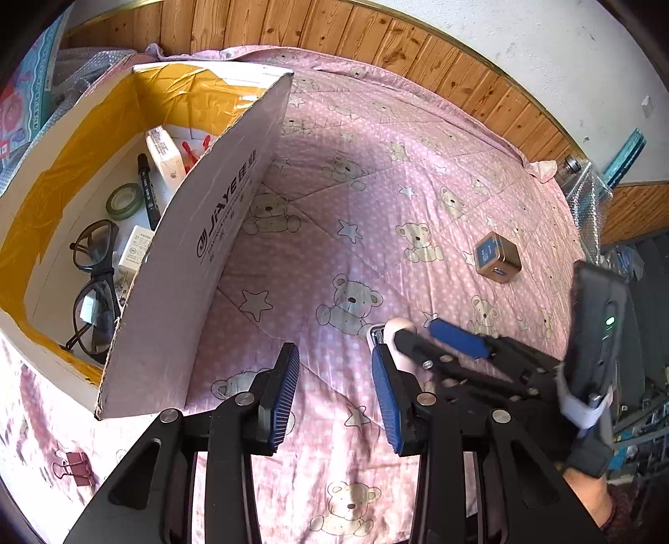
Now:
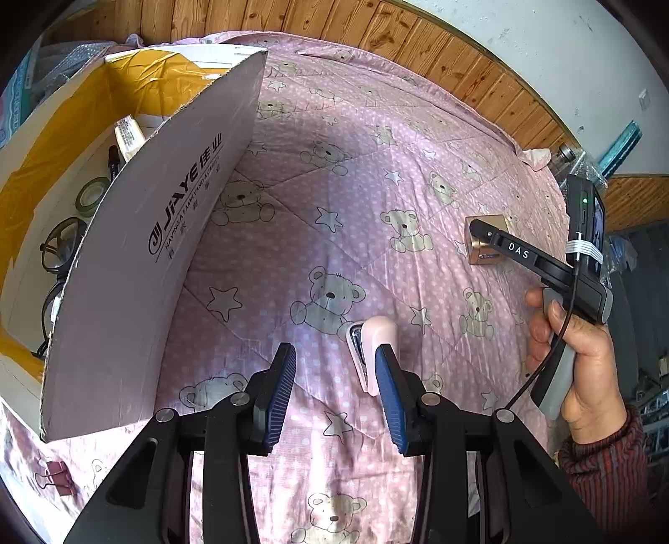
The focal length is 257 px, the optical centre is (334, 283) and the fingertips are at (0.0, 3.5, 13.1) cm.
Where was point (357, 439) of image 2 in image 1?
[374, 431]
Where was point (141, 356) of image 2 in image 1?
[181, 349]
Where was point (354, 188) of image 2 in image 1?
[372, 203]
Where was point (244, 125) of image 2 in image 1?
[272, 141]
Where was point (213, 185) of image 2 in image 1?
[246, 197]
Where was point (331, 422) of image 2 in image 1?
[351, 414]
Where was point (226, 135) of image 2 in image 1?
[259, 151]
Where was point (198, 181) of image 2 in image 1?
[236, 193]
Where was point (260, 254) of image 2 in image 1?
[288, 261]
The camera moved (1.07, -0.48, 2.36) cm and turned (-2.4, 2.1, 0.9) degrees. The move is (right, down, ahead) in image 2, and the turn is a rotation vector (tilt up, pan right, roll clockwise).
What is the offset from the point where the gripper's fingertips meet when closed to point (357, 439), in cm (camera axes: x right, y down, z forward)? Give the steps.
In image 1: (374, 431)
Lens distortion: too large to triangulate
Depth ≈ 17.5 cm
Right of the camera ≈ 1.8 cm
Down from the camera ≈ 12.2 cm
From the fingertips = (right, down, depth) - fingertips = (1.8, 12.2, 17.5) - (0.0, 3.5, 13.1) = (1.8, 8.7, 4.4) cm
If I closed now, would that point be between the fingertips? no
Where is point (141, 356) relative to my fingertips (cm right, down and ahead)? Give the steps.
In image 1: (181, 349)
Lens distortion: too large to triangulate
Depth ≈ 11.5 cm
Right of the camera ≈ -11.3 cm
Down from the camera ≈ 4.3 cm
From the fingertips = (right, down, depth) - fingertips = (-11.3, 4.3, 11.5) - (0.0, 3.5, 13.1) = (-11.3, 0.8, -1.6) cm
If I closed now, would that point be between the fingertips? no
